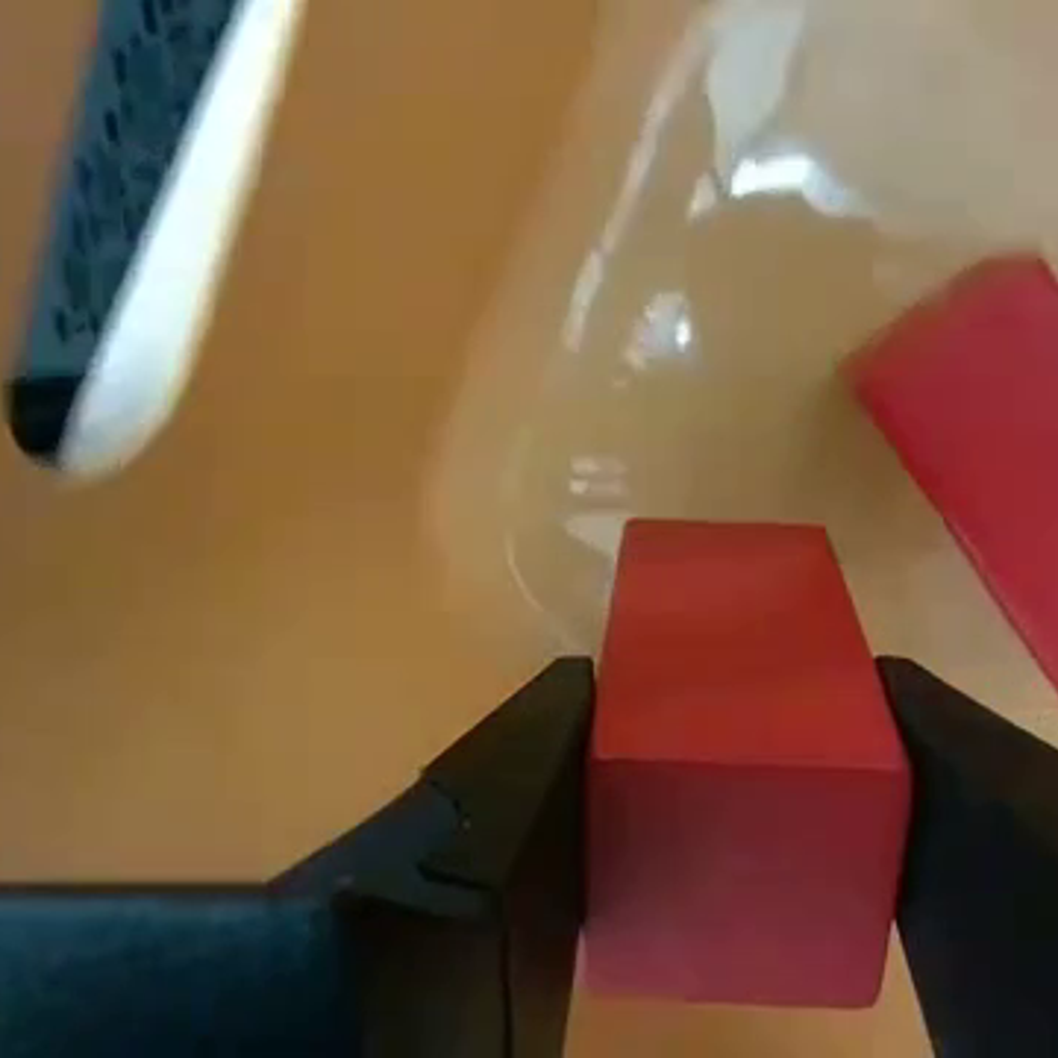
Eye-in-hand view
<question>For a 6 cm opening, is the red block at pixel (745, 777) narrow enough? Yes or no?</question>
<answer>yes</answer>
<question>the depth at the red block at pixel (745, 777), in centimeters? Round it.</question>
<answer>8 cm</answer>
